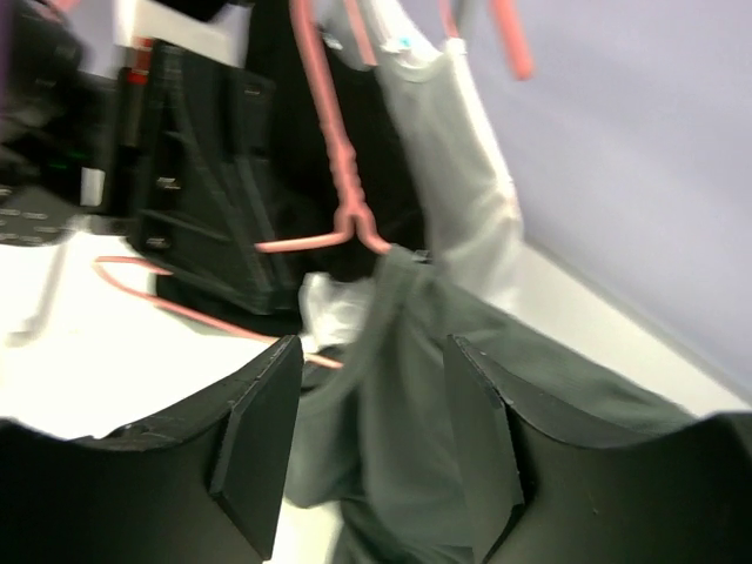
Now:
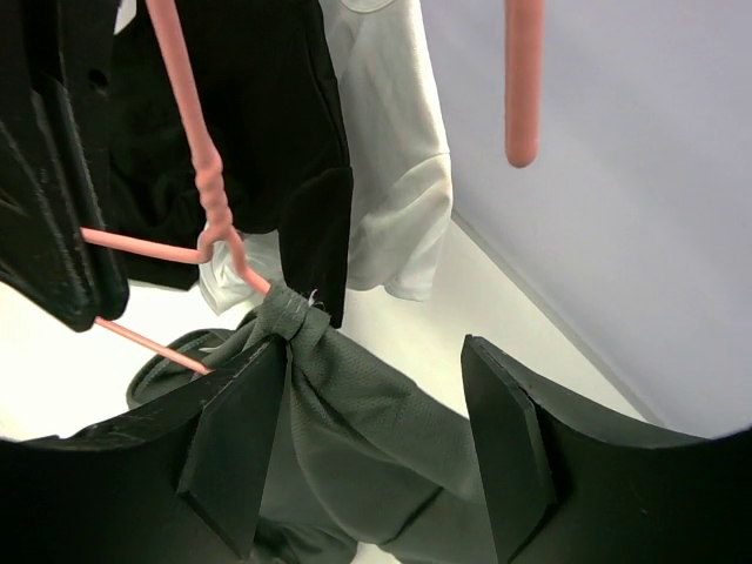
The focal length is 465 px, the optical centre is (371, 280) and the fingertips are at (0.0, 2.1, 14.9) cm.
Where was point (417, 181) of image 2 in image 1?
[485, 211]
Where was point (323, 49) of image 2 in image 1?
[383, 114]
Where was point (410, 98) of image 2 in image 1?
[469, 142]
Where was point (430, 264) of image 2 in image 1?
[510, 285]
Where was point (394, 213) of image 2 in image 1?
[471, 243]
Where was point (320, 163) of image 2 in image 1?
[400, 208]
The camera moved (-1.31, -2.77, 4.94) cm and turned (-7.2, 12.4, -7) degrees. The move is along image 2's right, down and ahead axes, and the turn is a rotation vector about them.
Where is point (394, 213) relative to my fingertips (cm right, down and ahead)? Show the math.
In image 1: (471, 243)
Lens distortion: small
Without the rotation = (471, 243) rotated by (7.2, -12.4, 7) degrees = (377, 191)
Shift in y = 191 - 213 = -22 px
Pixels from centre = 191 - 280 = -89 px
Depth = (focal length · move down - pixels from centre · move ahead) / shift = (465 · (-2.77) - (-89) · 4.94) / (-22) = (-1288.05 - (-439.66)) / (-22) = -848.39 / (-22) = 38.6 cm
Right of the camera = (x - centre x) · depth / focal length = (394 - 371) · 38.6 / 465 = 1.9 cm
Down from the camera = (y - centre y) · depth / focal length = (213 - 280) · 38.6 / 465 = -5.6 cm
From the fingertips = (right, down, depth) - fingertips = (1.9, -5.6, 38.6) - (0.0, 2.1, 14.9) = (1.9, -7.7, 23.7) cm
Between the fingers? no
